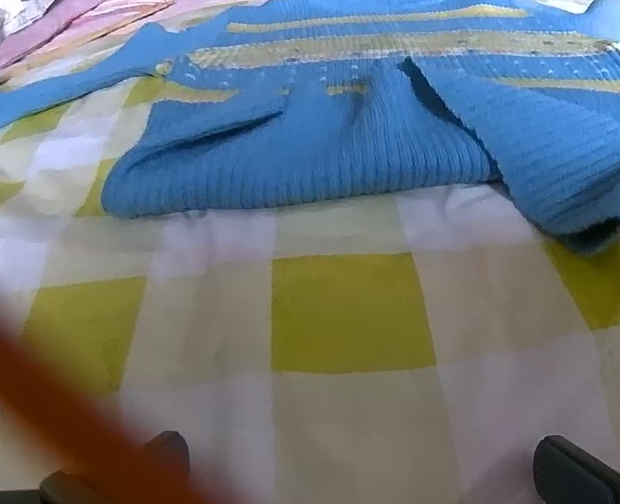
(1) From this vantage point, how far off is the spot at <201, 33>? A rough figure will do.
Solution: ~17 inches
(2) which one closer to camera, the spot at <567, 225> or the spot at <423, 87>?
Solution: The spot at <567, 225>
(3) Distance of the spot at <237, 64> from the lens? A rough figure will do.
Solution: ~14 inches
